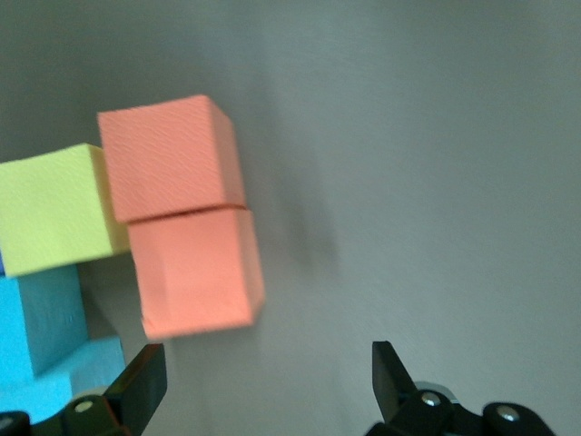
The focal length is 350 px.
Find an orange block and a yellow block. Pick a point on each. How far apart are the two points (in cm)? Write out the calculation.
Orange block: pixel (170, 152), depth ≈ 18.1 cm
Yellow block: pixel (57, 222), depth ≈ 18.3 cm
Difference in the image plane ≈ 7.0 cm
Depth difference = 18.3 - 18.1 = 0.2 cm
Straight-line distance = √(difference in the image plane² + depth difference²) = √(7.0² + 0.2²) = 7.0 cm
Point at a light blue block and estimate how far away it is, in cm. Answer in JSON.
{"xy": [43, 324], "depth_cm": 20.5}
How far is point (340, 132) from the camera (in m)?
0.241
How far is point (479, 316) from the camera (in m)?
0.239
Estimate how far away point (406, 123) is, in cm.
23.9
